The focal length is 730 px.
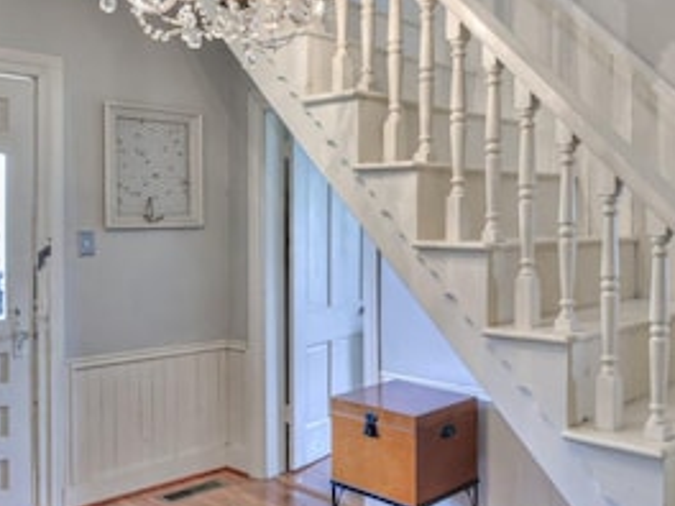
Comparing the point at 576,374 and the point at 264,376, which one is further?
the point at 264,376

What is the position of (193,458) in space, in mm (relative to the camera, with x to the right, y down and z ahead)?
(-741, 1122, 4209)

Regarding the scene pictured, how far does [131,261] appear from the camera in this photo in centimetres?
401

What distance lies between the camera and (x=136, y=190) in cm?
400

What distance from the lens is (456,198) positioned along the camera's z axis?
6.47ft

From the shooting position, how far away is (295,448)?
4210mm

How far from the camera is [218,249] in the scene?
4.28 m

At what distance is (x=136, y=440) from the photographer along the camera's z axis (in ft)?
13.2

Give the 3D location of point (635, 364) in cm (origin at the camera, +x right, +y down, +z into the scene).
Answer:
(78, 29, 181)

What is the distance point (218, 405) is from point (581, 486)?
2.96 meters

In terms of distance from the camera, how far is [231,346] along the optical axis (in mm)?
4316

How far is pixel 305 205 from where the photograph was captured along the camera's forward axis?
4.22m

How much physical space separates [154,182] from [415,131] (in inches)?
81.9

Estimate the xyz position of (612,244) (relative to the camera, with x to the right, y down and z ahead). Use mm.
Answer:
(624, -20, 1579)

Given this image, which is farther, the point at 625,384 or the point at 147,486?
the point at 147,486

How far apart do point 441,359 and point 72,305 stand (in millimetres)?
1830

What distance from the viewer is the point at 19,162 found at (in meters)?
3.69

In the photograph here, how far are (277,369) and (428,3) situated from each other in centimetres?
254

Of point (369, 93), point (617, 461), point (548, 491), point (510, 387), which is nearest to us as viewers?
point (617, 461)

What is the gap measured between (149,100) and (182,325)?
1178mm

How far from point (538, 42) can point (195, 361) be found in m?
2.54

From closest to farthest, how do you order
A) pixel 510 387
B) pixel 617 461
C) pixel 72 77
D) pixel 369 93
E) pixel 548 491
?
pixel 617 461, pixel 510 387, pixel 369 93, pixel 548 491, pixel 72 77
